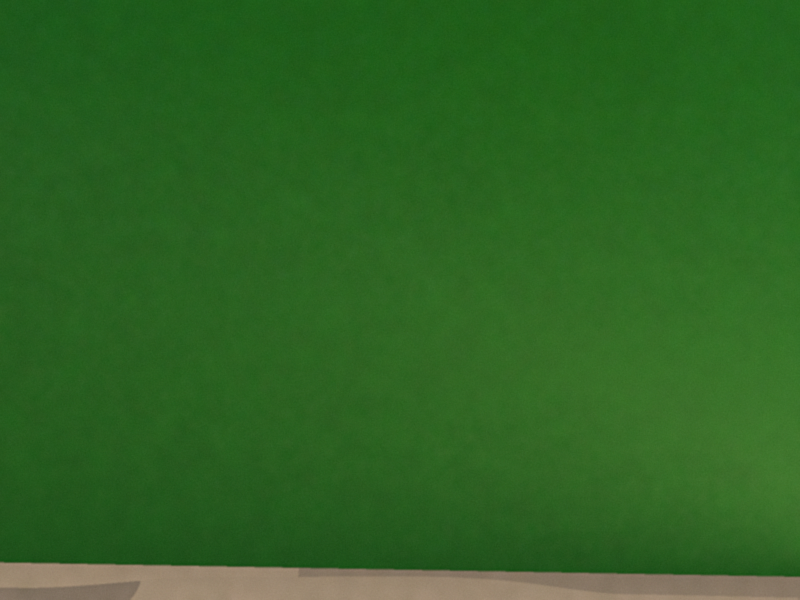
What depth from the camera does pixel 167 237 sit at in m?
0.446

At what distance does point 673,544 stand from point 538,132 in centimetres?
9.0

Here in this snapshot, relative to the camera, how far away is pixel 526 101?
17.22 inches

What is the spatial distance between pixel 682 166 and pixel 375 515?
0.093 metres

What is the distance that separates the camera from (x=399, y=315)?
45.0 centimetres

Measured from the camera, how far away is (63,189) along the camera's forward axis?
1.454 feet

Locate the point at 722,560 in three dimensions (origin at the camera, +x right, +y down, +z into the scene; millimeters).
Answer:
(65, 53, 463)

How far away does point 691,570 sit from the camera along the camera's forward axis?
0.464m

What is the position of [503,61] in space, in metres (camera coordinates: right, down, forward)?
(0.020, -0.045, 0.435)

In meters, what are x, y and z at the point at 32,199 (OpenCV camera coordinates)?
(-0.071, -0.019, 0.444)

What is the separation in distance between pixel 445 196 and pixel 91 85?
7.1 cm

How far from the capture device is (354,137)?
0.440 m

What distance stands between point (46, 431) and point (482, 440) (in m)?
0.087

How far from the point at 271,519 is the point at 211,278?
0.052 metres

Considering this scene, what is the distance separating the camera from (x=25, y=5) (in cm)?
43.3

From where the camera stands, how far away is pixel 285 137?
44.0cm

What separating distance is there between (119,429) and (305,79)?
0.080 m

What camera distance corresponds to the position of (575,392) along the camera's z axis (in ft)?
1.489
